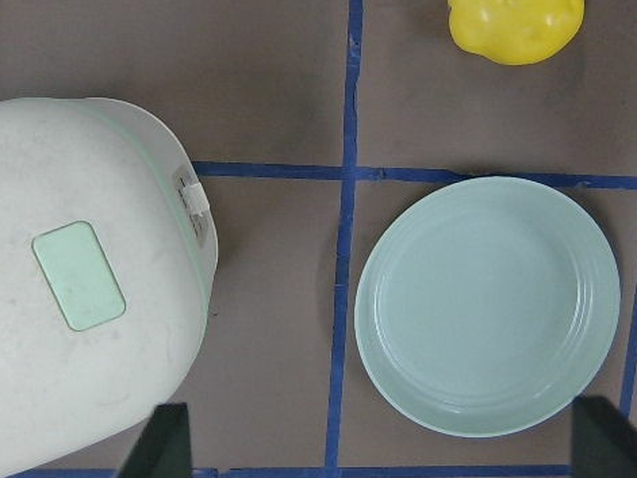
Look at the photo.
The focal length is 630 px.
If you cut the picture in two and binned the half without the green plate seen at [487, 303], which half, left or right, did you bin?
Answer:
Left.
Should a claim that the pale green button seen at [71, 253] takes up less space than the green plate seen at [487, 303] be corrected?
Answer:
No.
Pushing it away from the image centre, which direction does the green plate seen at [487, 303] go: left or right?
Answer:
Right.
